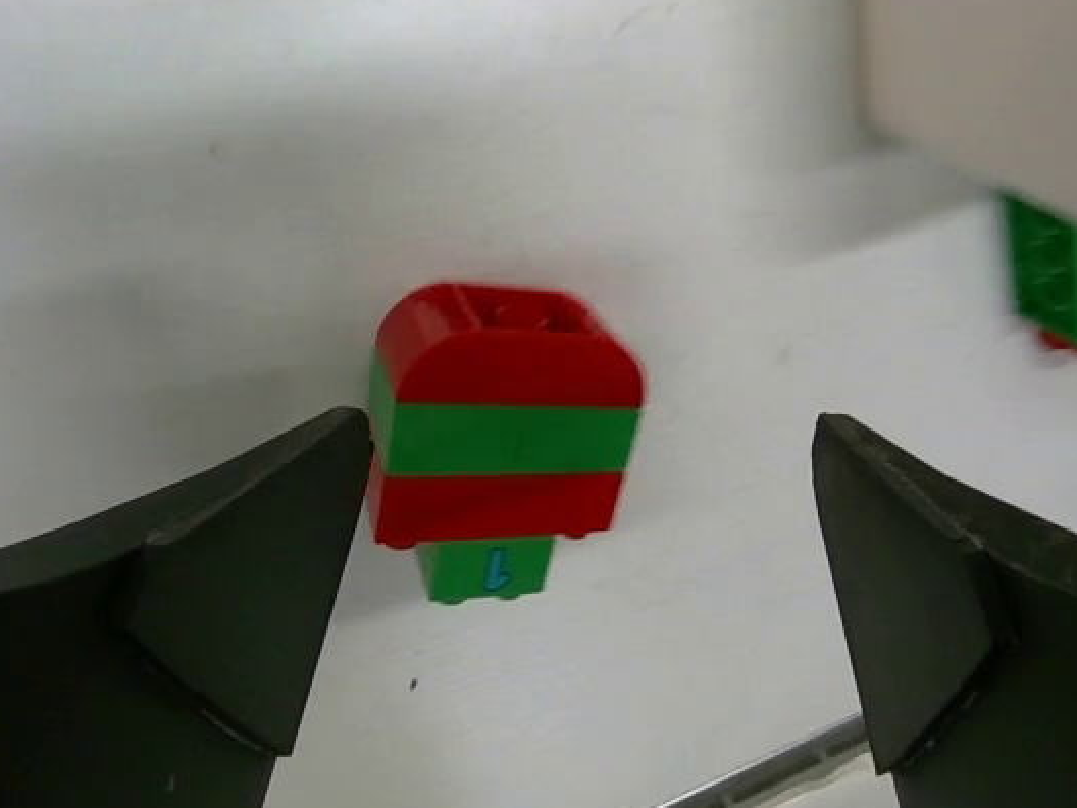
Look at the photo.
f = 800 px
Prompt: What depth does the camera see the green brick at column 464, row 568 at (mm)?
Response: Its depth is about 204 mm.

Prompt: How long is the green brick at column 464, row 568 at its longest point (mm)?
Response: I'd put the green brick at column 464, row 568 at 33 mm.

